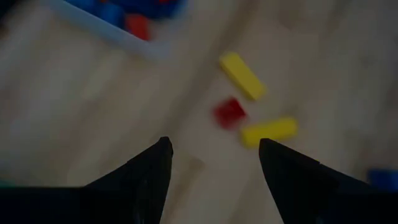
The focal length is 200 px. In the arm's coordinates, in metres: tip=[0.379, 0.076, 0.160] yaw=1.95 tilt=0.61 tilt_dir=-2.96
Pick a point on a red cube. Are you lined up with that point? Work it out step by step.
Red cube: pixel (229, 112)
Where the gripper would land if lowered vertically: (192, 157)
Error right in the image ≈ 0.044 m
Error up in the image ≈ 0.056 m
Image right, in the arm's axes = (cos(yaw), sin(yaw)) = (cos(1.95), sin(1.95)) = (-0.370, 0.929)
Image up, in the arm's axes = (-sin(yaw), cos(yaw)) = (-0.929, -0.370)
Move = error right × image right + error up × image up = 0.044 × (-0.370, 0.929) + 0.056 × (-0.929, -0.370) = (-0.068, 0.020) m
Goal = tip + move = (0.379, 0.076) + (-0.068, 0.020) = (0.311, 0.096) m
Length of the move = √((-0.068)² + 0.020²) = 0.071 m
Lined up (within 0.02 m)? 0.071 ≥ 0.02, so no
